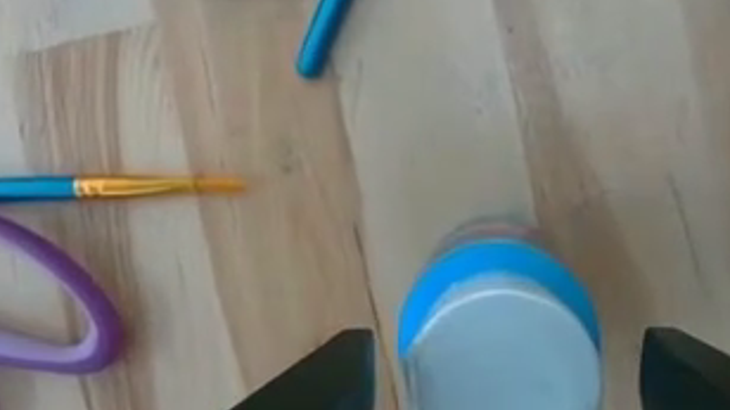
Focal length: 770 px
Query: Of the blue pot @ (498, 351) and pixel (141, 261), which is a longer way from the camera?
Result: pixel (141, 261)
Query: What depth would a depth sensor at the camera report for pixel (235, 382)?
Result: 212 mm
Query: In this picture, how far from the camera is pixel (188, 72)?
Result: 209 mm
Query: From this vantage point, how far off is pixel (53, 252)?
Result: 212 mm
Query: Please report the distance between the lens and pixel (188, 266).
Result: 212 mm
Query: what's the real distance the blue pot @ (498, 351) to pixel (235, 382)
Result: 126 mm
